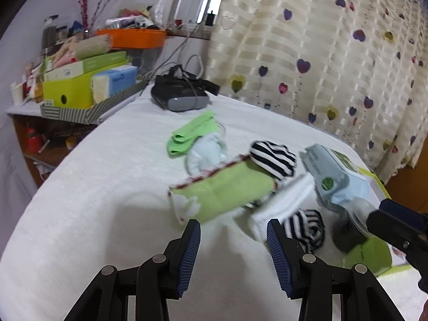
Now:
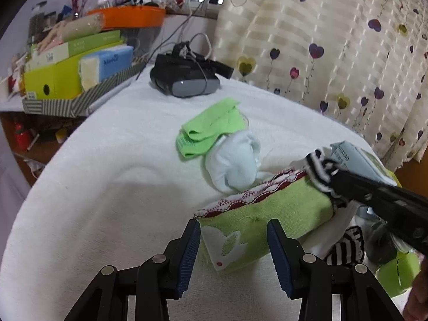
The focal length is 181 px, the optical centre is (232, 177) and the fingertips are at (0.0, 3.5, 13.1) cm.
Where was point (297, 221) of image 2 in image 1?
[242, 192]
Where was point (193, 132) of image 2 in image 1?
[179, 136]
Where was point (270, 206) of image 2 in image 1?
[220, 179]
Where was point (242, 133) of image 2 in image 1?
[210, 134]
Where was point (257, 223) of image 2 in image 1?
[211, 191]
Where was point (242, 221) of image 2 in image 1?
[201, 190]
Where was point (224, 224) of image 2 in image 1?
[188, 192]
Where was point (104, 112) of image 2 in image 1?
[111, 122]
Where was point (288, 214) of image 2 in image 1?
[234, 186]
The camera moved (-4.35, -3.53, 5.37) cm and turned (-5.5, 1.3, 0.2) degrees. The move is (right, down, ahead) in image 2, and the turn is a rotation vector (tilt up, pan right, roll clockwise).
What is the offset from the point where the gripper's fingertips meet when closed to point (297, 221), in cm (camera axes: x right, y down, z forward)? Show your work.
In image 1: (242, 192)
Lens distortion: too large to triangulate
Depth by eye ≈ 12.5 cm
Right of the camera ≈ 4.8 cm
Down from the camera ≈ 3.3 cm
From the fingertips = (right, down, depth) - fingertips = (4.8, 3.3, 12.5) - (0.0, 3.5, 13.1) = (4.8, -0.2, -0.6) cm
Is that point where the fingertips would close? maybe
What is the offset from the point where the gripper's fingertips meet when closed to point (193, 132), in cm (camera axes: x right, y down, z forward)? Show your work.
In image 1: (179, 136)
Lens distortion: too large to triangulate
Depth by eye ≈ 19.8 cm
Right of the camera ≈ -4.4 cm
Down from the camera ≈ -5.1 cm
From the fingertips = (right, down, depth) - fingertips = (-4.4, -5.1, 19.8) - (0.0, 3.5, 13.1) = (-4.4, -8.6, 6.7) cm
Is that point where the fingertips would close? no
